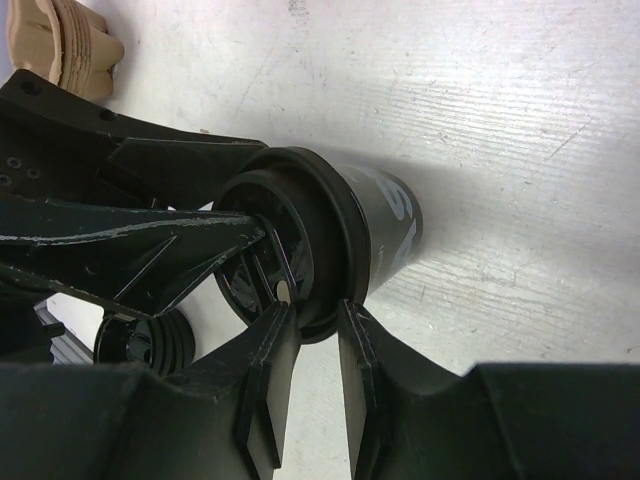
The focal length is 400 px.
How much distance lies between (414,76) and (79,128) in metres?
0.172

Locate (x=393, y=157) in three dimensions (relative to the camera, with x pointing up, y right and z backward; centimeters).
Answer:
(4.9, 4.5, -23.6)

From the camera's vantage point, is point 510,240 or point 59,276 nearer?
point 59,276

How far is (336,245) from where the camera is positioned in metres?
0.148

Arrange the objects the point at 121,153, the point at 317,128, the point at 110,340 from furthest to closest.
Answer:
the point at 110,340, the point at 317,128, the point at 121,153

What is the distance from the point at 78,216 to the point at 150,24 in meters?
0.279

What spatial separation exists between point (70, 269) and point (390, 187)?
0.148 metres

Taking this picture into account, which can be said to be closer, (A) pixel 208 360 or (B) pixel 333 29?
(A) pixel 208 360

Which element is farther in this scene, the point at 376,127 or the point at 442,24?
the point at 376,127

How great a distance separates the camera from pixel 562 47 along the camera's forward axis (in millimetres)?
178

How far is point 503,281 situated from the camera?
0.211 m

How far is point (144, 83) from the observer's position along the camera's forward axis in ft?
1.223

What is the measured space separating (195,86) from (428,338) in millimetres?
270

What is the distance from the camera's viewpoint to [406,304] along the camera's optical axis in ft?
0.813

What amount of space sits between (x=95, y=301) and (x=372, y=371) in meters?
0.148

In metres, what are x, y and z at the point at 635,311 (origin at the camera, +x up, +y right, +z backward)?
(-0.034, 0.146, -0.179)

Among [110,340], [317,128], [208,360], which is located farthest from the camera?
[110,340]

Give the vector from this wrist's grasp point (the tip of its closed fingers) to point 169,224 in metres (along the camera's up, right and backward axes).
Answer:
(0.024, -0.057, -0.008)

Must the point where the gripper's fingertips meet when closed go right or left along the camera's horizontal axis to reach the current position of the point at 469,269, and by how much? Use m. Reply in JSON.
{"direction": "right", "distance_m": 0.088}

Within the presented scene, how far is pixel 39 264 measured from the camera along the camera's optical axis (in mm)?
156

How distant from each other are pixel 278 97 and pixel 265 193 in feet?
0.487

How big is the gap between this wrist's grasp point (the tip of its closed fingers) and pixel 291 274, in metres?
0.011

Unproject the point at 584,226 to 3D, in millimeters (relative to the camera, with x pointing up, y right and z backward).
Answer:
(6, 127, -185)

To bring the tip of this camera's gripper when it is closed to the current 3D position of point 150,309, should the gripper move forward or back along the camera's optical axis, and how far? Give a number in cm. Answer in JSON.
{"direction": "forward", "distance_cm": 3.8}

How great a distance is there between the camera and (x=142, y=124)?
18.2 cm

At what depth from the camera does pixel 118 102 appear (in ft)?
1.327

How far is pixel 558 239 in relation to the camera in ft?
0.631
